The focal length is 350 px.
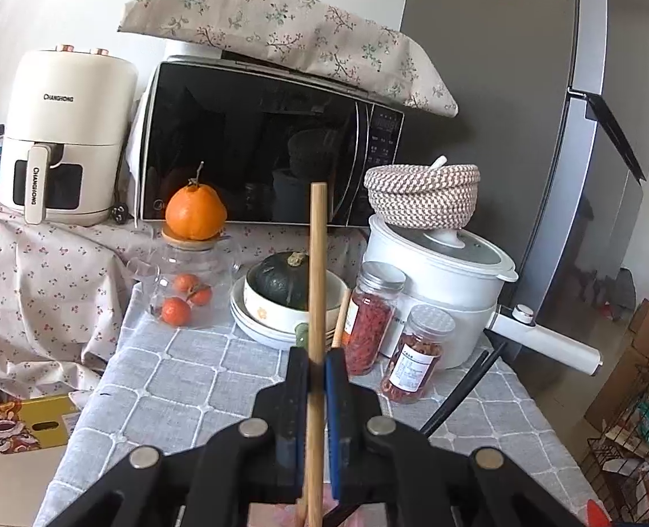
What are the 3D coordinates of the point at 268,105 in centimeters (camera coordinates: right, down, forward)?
(-8.4, -24.1, 49.2)

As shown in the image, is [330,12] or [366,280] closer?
[366,280]

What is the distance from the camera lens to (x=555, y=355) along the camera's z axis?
0.428 m

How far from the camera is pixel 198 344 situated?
42.9cm

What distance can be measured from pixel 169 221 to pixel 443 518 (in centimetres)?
43.7

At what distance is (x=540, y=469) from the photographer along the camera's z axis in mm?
318

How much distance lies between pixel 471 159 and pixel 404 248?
39.0 cm

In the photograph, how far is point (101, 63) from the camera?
0.390 meters

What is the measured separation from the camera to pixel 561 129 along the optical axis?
0.502 meters

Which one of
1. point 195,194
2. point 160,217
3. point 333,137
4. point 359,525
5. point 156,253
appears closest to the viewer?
point 359,525

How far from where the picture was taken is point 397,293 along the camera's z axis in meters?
0.414

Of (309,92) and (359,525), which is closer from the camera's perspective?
(359,525)

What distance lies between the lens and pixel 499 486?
5.2 centimetres

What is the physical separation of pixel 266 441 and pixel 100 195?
56.8 centimetres

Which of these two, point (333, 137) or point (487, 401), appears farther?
point (333, 137)

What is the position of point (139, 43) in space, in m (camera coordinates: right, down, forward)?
(-0.398, -0.483, 0.577)

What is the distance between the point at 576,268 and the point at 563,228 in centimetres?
15.8

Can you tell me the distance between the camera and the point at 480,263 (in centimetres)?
44.3

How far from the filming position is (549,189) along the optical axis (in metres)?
0.540

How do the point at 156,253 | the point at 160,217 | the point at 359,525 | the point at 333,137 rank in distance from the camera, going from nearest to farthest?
the point at 359,525
the point at 156,253
the point at 160,217
the point at 333,137

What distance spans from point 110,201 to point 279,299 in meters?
0.351

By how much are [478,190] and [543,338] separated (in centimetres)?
35.2

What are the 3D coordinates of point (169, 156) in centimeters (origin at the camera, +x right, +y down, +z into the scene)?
(-22.2, -15.4, 45.3)
